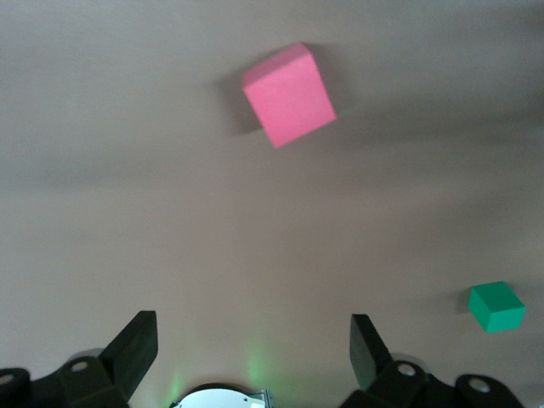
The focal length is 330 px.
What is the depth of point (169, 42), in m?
0.294
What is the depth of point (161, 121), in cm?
33.3
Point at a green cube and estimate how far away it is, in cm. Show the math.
Position in the image: (495, 306)
Edge pixels: (492, 282), (500, 331)
Size in pixels = √((500 - 492)² + (331 - 282)²) = 50 px
Physical size ≈ 7.1 cm
Distance = focal length × physical size / size in pixels = 330 × 7.1 / 50 = 46.9 cm
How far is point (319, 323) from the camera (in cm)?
53.1
